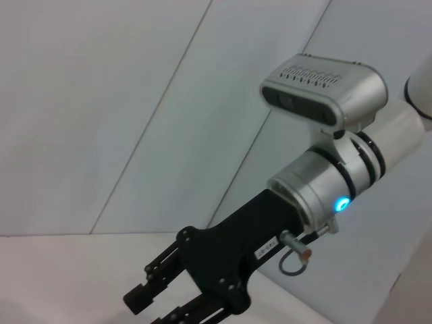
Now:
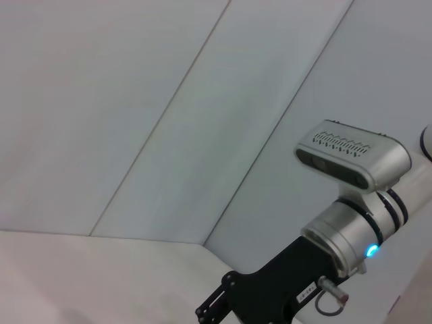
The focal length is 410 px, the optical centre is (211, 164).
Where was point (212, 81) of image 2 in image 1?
[204, 70]
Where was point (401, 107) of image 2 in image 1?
[396, 85]
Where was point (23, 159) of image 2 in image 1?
[17, 164]
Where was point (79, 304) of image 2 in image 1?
[84, 306]
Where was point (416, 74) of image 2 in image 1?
[410, 51]
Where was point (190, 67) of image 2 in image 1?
[182, 57]
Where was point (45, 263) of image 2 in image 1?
[47, 266]
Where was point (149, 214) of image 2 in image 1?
[148, 208]
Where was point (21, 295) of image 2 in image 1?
[25, 303]
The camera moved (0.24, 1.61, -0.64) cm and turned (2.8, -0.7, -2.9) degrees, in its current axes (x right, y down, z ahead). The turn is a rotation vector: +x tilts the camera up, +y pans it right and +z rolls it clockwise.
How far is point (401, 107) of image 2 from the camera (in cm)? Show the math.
In image 1: (396, 85)
Lens distortion: small
Without the rotation = (396, 85) rotated by (-2.8, 0.7, 2.9) degrees = (404, 115)
Shift in y = 115 − 107 = 8 px, too small to triangulate
Estimated depth ≈ 83.0 cm
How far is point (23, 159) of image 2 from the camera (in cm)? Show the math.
In image 1: (17, 164)
Lens distortion: small
Without the rotation = (17, 164) rotated by (-2.8, 0.7, 2.9) degrees = (23, 174)
Shift in y = 174 − 159 = 15 px
Pixels from centre = 174 − 164 = 10 px
Depth = (focal length × move down − pixels from centre × move ahead) ÷ shift = (410 × 1.61 − 10 × (-0.64)) ÷ 15 = (660.1 − (-6.4)) ÷ 15 = 666.5 ÷ 15 = 44.4 cm
